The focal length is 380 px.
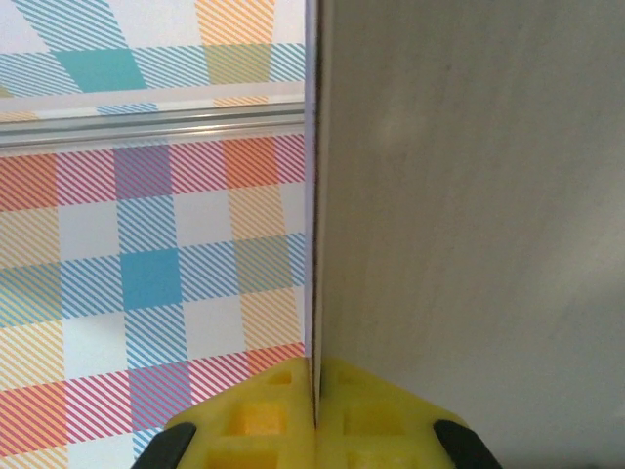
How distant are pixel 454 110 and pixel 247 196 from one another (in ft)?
1.87

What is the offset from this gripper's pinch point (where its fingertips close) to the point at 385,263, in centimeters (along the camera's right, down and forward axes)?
(2.0, -2.8, 1.2)

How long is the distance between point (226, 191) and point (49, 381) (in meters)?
0.38

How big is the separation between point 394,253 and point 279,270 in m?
0.53

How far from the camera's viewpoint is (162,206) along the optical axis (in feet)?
2.02

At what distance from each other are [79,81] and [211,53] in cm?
18.5

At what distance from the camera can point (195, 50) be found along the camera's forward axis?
48.7 cm

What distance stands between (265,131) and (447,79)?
23.70 inches

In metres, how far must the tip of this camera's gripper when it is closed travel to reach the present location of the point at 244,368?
0.53

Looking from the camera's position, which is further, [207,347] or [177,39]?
[207,347]

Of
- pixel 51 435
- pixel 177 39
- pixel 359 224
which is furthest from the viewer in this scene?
pixel 51 435

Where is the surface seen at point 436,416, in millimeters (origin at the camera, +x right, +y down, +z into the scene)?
(22, 31, 65)

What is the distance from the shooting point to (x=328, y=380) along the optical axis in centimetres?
8.0

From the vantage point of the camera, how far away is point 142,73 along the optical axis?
1.692 feet

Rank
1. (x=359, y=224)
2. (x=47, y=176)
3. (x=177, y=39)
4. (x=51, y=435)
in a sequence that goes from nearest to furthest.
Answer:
(x=359, y=224)
(x=177, y=39)
(x=51, y=435)
(x=47, y=176)

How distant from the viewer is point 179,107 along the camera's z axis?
612mm

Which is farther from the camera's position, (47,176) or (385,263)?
(47,176)

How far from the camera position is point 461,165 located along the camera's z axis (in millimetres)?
93

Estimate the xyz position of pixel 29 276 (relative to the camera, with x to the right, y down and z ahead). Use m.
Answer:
(-0.418, 0.060, 0.571)

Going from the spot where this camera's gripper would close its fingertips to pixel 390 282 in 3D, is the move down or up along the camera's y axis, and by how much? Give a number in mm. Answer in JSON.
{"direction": "up", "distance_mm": 22}

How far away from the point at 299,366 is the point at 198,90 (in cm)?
57.2

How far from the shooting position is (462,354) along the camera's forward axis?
13.1cm

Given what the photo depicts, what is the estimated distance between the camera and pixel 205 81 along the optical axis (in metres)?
0.56

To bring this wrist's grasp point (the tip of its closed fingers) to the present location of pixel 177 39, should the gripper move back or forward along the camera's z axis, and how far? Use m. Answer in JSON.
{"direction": "forward", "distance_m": 0.370}

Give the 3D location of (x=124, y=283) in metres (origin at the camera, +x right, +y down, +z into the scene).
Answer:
(-0.282, 0.074, 0.588)

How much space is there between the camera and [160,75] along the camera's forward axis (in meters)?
0.53

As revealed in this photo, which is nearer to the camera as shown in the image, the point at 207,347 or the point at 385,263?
the point at 385,263
